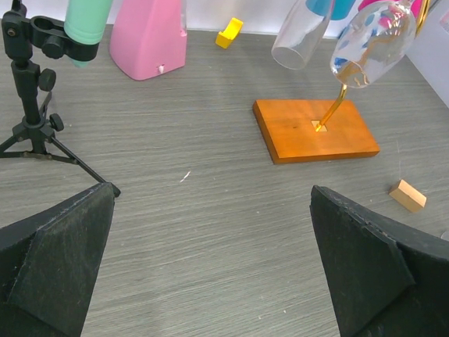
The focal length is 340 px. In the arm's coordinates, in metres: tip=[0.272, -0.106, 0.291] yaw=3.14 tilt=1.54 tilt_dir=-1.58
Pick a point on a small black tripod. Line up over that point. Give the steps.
Small black tripod: pixel (38, 31)
Spot straight below the gripper: (142, 322)
Offset right in the picture: about -0.129 m
Offset up in the picture: about 0.170 m
Picture right, in the arm's axes = (cos(yaw), sin(yaw)) = (cos(3.14), sin(3.14)) = (-1.000, 0.002)
Picture up, in the arm's axes = (-sin(yaw), cos(yaw)) = (-0.002, -1.000)
Move = offset right * picture right + offset up * picture up = -0.129 * (-1.000, 0.002) + 0.170 * (-0.002, -1.000) = (0.129, -0.170) m
Target = tip + move = (0.272, -0.106) + (0.129, -0.170) = (0.401, -0.276) m
Distance to move = sqrt(0.129^2 + (-0.170)^2) = 0.213 m
Lined up before moving (within 0.02 m)? 0.213 >= 0.02, so no
